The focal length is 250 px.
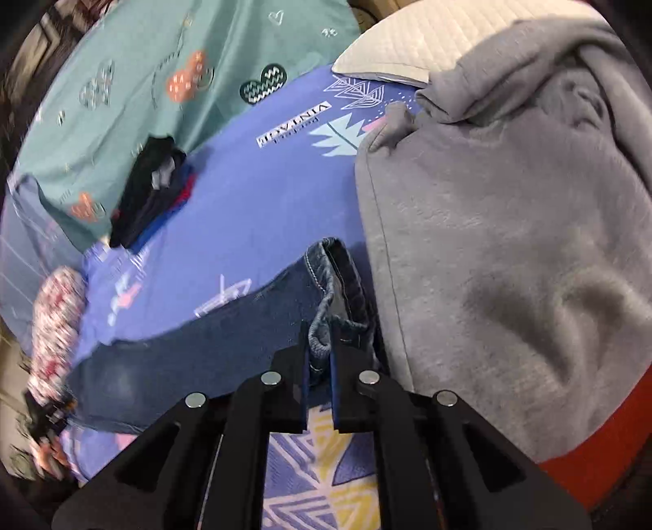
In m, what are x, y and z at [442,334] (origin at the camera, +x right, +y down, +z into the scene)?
(0.052, 0.030, 0.097)

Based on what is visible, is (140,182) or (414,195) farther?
(140,182)

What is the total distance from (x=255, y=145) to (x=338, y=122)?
184mm

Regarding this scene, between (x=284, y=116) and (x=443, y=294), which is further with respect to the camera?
(x=284, y=116)

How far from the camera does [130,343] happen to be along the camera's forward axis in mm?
304

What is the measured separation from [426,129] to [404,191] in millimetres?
112

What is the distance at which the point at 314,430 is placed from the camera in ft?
0.36

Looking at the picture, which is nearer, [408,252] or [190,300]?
[408,252]

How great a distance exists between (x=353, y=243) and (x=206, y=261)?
0.22 metres

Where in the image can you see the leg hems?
(338, 281)

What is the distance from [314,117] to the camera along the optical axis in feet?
1.43

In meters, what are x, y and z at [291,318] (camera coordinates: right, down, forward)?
(-0.024, 0.040, 0.191)

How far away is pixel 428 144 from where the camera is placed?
0.22 meters

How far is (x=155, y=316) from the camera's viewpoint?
31.7cm

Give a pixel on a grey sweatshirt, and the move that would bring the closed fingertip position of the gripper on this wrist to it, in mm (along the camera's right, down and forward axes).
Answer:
[509, 228], offset (115, -60, -5)

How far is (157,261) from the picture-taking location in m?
0.42

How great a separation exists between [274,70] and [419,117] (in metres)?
0.54

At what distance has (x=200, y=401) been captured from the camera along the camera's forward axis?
6.4 cm

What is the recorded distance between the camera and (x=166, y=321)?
0.29 meters
